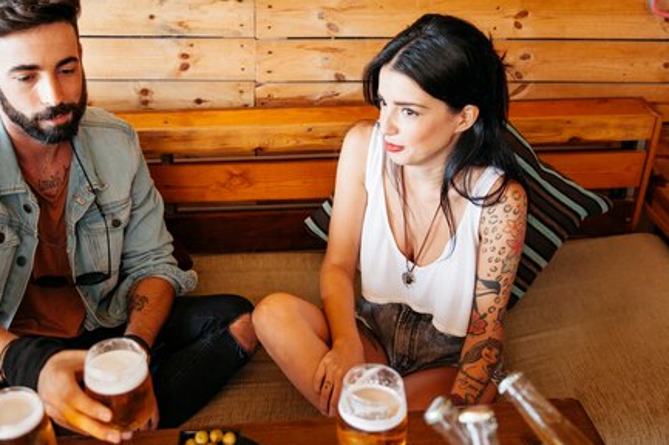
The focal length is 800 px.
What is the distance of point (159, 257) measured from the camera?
223cm

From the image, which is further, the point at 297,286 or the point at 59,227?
the point at 297,286

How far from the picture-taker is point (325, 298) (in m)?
2.09

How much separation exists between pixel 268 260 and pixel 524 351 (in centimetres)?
87

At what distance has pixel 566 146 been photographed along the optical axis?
2824 mm

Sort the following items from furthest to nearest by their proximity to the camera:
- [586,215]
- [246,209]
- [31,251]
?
[246,209] → [586,215] → [31,251]

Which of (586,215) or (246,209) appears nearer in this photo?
(586,215)

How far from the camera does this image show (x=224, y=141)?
100 inches

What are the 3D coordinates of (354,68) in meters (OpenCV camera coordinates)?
(0.07, -0.51, 2.66)

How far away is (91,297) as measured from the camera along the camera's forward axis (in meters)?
2.13

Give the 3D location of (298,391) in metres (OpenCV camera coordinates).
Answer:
(-0.09, 0.43, 2.06)

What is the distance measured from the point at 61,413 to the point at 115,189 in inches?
34.5

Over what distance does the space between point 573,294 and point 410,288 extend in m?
0.64

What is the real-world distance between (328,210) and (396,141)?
2.11ft

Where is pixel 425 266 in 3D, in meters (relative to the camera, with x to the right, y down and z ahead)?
(0.23, 0.11, 2.08)

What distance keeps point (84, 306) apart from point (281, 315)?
0.60m

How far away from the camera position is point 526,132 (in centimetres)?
264

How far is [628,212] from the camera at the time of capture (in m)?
2.89

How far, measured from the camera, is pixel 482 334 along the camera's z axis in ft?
6.47

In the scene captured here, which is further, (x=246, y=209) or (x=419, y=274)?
(x=246, y=209)

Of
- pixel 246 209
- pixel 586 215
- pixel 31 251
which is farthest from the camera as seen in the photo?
pixel 246 209

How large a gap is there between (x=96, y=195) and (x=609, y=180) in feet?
5.60

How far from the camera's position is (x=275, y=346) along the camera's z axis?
1.96m
